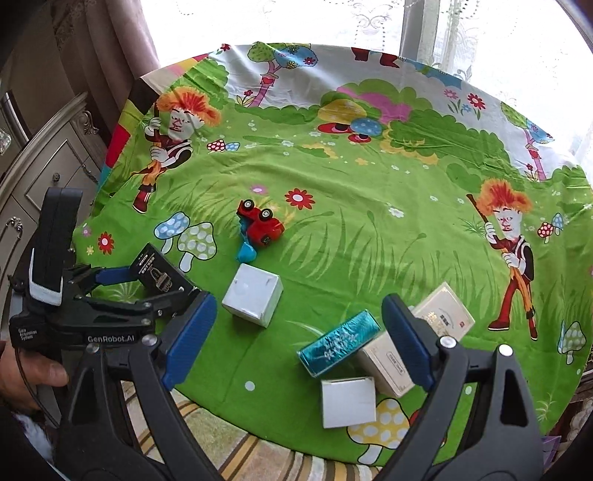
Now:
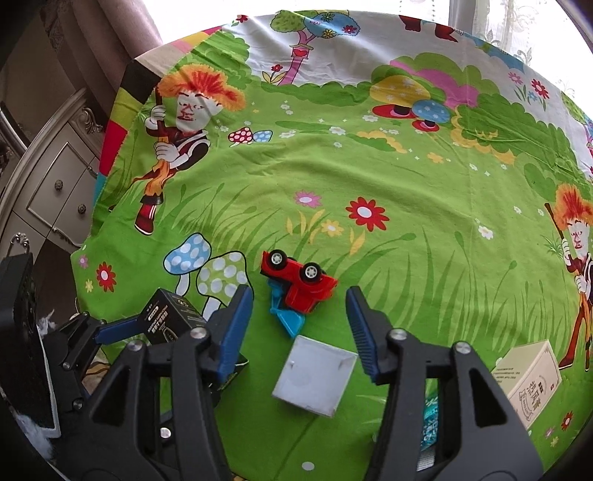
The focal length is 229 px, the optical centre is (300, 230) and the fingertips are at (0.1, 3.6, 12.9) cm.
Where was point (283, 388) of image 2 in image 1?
[229, 296]
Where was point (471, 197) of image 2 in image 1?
[386, 188]
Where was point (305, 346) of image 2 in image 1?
[246, 269]
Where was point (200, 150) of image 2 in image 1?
[185, 155]
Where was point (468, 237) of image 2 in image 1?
[378, 215]
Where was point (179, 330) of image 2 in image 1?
[163, 268]
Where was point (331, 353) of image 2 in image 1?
[262, 274]
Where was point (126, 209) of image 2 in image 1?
[127, 193]
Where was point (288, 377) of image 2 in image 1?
[232, 289]
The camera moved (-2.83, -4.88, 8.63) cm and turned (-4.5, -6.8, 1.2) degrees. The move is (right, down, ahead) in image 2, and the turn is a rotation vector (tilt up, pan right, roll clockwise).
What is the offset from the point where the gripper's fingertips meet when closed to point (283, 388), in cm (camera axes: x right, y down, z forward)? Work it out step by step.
Same point in image 1: (229, 296)
Lens distortion: too large to triangulate
Depth ~ 11.2 cm
Right of the camera ~ -1.0 cm
Down from the camera ~ 9.5 cm
Offset = (right, down, depth) - fingertips = (-1.0, 9.5, 11.2) - (0.1, 3.6, 12.9) = (-1.1, 5.9, -1.7) cm
Between the fingers? no
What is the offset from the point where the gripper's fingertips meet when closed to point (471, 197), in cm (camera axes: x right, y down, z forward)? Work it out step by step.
Same point in image 1: (386, 188)
Lens distortion: too large to triangulate
Depth ~ 19.1 cm
Right of the camera ~ 18.2 cm
Down from the camera ~ -3.5 cm
Offset = (right, down, depth) - fingertips = (18.2, -3.5, 19.1) - (0.1, 3.6, 12.9) = (18.1, -7.1, 6.2) cm
Between the fingers? no
